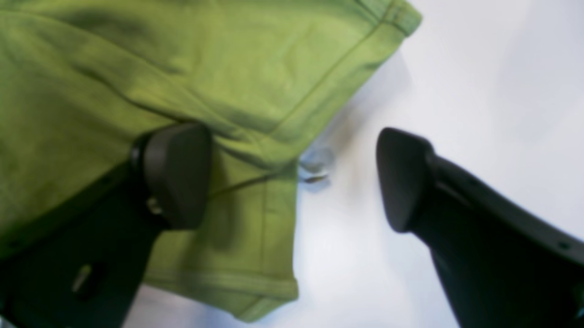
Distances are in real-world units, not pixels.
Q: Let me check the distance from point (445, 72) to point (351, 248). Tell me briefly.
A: The distance from point (445, 72) to point (351, 248) is 11.9cm.
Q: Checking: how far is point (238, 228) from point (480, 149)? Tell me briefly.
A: The straight-line distance between point (238, 228) and point (480, 149) is 15.5cm.
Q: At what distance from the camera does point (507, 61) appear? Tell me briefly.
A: Along the camera's viewing axis, point (507, 61) is 15.3cm out.
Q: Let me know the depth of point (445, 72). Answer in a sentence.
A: From where the picture was taken, point (445, 72) is about 14.6cm away.
